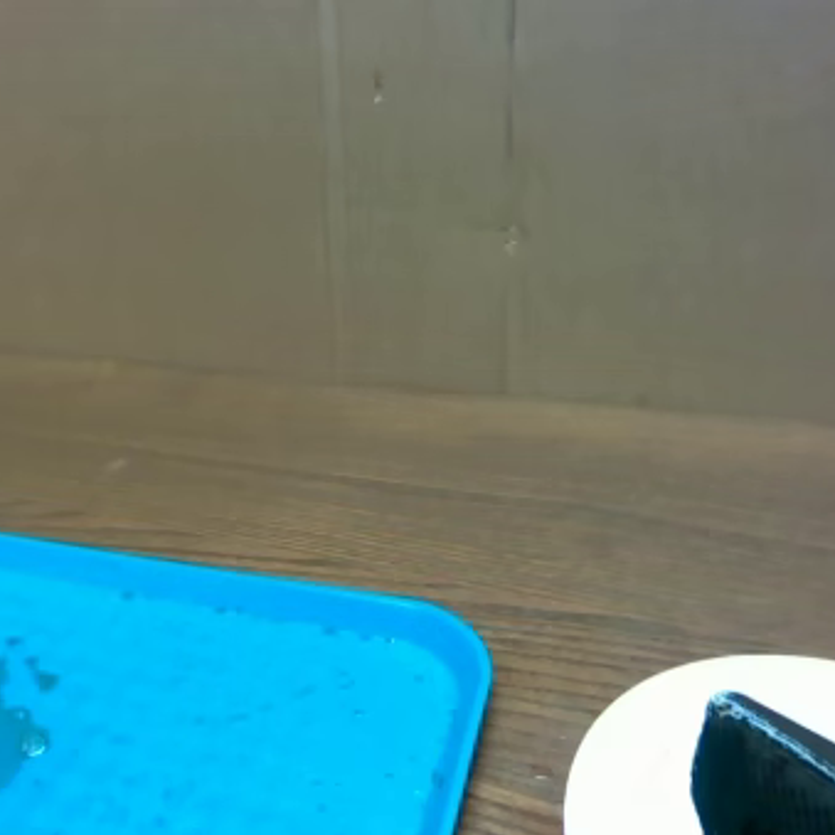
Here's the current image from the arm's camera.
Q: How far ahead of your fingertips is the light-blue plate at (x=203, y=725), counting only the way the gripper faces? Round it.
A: 19 centimetres.
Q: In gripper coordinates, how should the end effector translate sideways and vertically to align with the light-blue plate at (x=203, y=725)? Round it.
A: 5 centimetres to the left, 18 centimetres down.
